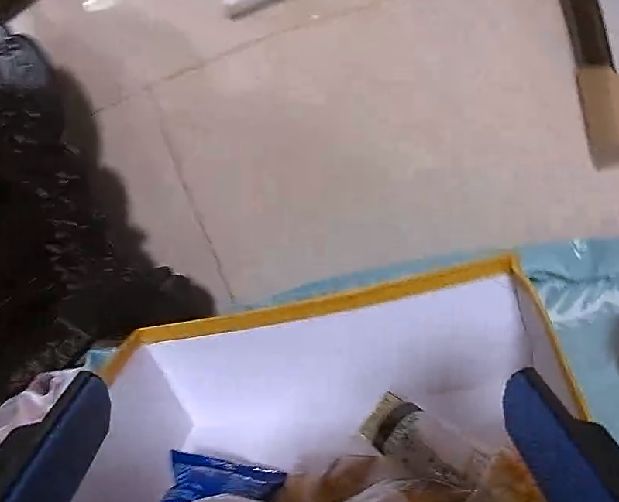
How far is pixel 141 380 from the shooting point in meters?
0.388

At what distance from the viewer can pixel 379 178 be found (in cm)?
51.8

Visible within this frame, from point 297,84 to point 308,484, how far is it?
39.0cm

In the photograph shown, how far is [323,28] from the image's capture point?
0.458 meters

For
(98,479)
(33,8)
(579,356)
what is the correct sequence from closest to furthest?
(98,479)
(579,356)
(33,8)

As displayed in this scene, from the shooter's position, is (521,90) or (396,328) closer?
(396,328)

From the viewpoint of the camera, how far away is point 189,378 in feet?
1.361

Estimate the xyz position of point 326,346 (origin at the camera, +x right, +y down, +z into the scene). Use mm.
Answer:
(13, 75, 367)

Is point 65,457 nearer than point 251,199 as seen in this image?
Yes

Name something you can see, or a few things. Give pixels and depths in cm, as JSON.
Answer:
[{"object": "blue packet", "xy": [214, 477], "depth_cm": 33.0}]

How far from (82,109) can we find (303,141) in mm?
303

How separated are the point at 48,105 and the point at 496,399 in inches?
21.68

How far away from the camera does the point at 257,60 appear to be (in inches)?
19.22

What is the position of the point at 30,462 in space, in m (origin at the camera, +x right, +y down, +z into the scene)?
(-0.051, 0.039, 0.070)

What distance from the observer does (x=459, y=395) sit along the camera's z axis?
358mm

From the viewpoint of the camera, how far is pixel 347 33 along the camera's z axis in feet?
1.494

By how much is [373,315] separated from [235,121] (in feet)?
0.968

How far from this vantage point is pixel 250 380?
39.9cm
